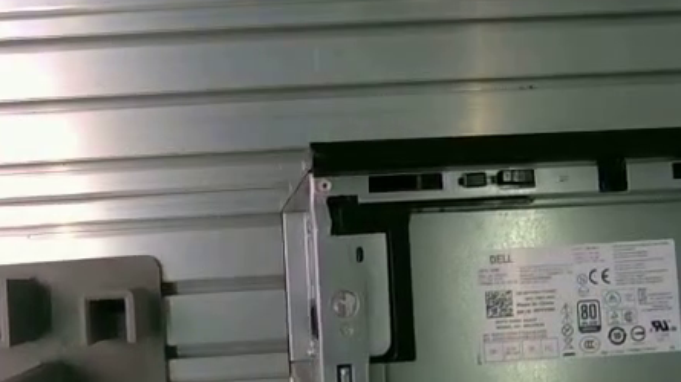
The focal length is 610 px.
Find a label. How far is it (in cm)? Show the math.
Position in the image: (593, 300)
Endpoints: (483, 308), (677, 294)
Size in pixels = √((677 - 483)² + (308 - 294)²) = 195 px
Actual size ≈ 7.5 cm
Depth = focal length · actual size / size in pixels = 610 · 7.5 / 195 = 23.5 cm
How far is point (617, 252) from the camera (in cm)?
22.7
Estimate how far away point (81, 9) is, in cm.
38.1
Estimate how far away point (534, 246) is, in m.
0.226
